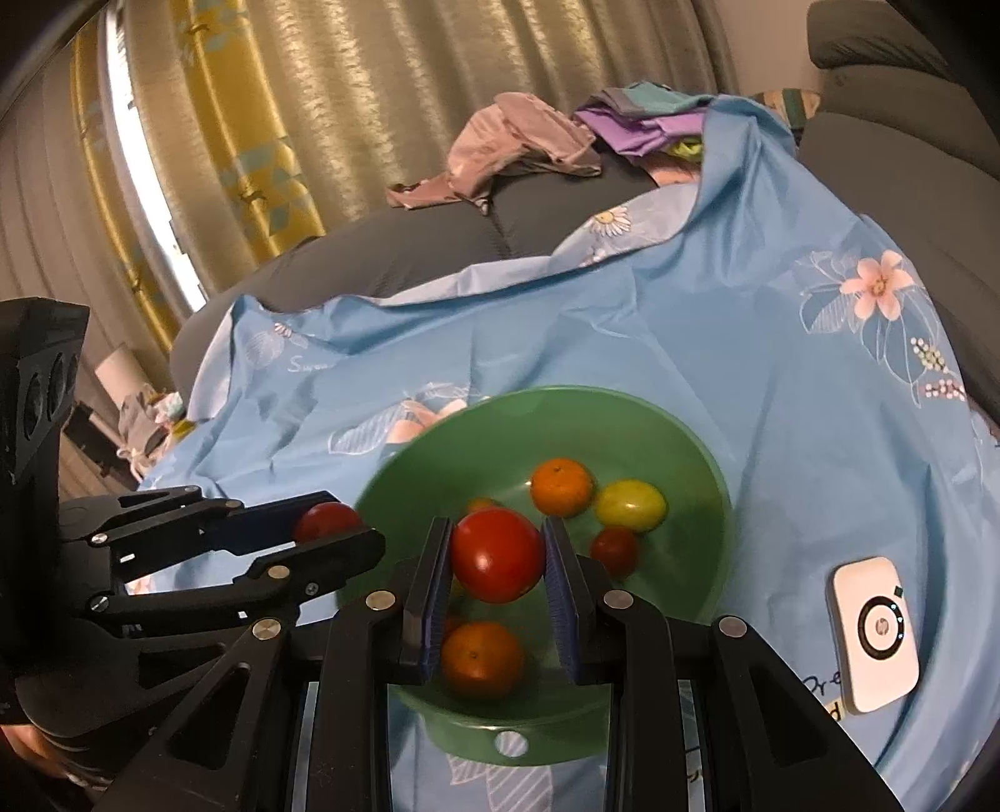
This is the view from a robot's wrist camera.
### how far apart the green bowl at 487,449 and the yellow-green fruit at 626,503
10.4 cm

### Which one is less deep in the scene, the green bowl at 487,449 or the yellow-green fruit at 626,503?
the yellow-green fruit

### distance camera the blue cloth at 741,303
41.3 cm

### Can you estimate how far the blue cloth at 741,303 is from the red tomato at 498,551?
48.8 cm

